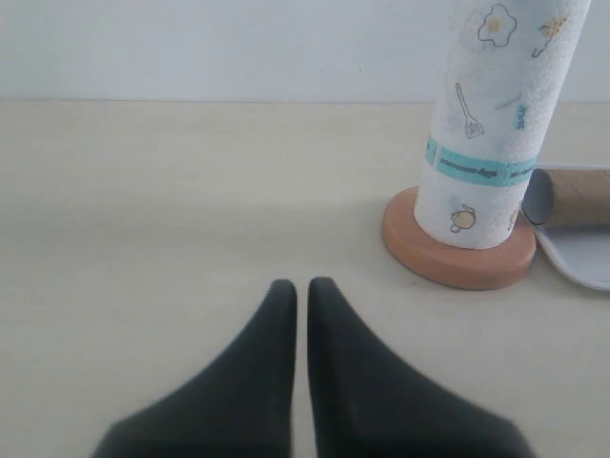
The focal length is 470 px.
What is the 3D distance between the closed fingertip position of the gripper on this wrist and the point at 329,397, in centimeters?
4.6

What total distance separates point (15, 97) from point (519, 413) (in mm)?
700

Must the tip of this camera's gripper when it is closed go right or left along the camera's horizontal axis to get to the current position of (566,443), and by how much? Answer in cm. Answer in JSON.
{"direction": "right", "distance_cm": 15.1}

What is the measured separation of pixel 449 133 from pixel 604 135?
40.4cm

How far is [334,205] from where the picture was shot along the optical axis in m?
0.469

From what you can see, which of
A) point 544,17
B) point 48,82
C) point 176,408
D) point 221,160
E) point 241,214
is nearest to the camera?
point 176,408

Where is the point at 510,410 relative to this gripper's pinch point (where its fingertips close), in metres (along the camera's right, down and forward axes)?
(0.125, 0.092, 0.171)

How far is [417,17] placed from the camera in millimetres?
625

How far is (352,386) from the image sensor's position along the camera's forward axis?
0.068 meters

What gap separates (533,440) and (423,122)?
44.3cm

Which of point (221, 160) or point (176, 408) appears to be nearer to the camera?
point (176, 408)

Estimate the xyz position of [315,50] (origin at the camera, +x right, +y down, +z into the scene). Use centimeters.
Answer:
(1.7, -21.5, 64.1)

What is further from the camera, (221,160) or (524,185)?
(221,160)

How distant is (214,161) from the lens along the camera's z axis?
0.535 m

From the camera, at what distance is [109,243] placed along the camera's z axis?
1.349 ft

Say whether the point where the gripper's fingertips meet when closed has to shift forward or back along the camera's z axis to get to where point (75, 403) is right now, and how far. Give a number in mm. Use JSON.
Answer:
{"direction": "forward", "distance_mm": 167}

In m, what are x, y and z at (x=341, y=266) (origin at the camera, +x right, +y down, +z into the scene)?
(0.032, 0.049, 0.394)

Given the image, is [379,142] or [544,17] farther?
[379,142]

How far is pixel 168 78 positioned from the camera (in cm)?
65.1

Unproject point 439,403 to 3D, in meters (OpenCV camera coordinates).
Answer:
(0.018, 0.026, 0.063)

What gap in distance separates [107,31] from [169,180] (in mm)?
252

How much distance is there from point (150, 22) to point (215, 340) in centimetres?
45.1

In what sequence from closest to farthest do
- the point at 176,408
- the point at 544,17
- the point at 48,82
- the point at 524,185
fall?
the point at 176,408
the point at 544,17
the point at 524,185
the point at 48,82

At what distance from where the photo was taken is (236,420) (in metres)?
0.057

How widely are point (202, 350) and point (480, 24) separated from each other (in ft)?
0.901

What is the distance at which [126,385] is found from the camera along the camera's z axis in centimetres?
29.8

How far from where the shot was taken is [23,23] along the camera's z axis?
1.956 feet
